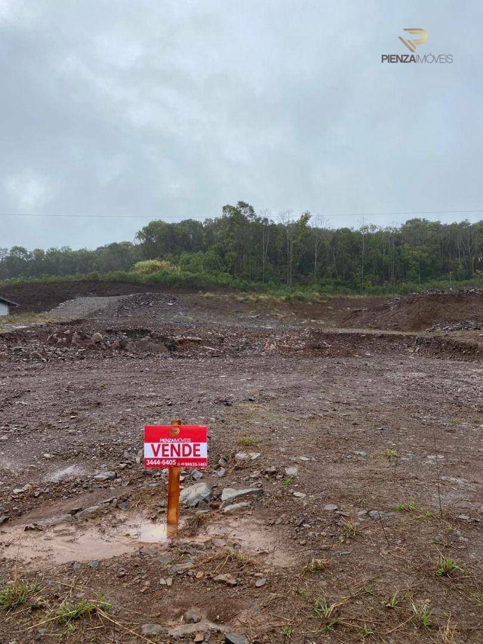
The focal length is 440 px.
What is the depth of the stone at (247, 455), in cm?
421.9
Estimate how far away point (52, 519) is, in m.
3.240
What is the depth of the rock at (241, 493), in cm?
348.2
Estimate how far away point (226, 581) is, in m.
2.438
